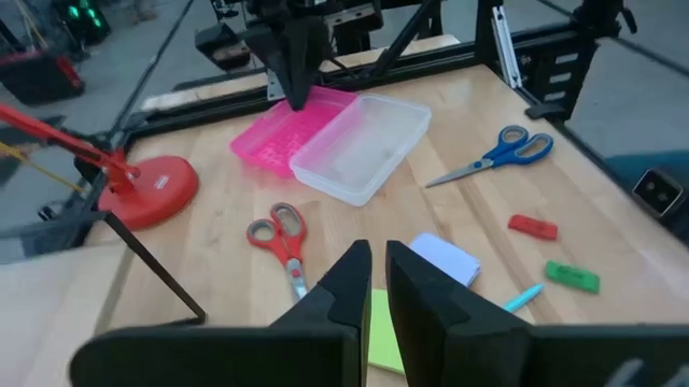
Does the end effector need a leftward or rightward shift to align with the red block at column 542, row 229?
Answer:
right
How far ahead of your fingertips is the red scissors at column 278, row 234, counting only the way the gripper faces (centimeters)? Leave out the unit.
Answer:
30.9
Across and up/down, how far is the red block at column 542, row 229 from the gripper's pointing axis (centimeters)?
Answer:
20.9 right, then 11.3 down
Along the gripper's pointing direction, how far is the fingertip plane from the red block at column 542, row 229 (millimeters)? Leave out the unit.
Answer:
260
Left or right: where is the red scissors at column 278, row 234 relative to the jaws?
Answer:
left
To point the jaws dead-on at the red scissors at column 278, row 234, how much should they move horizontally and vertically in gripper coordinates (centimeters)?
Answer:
10.0 left, then 14.4 down
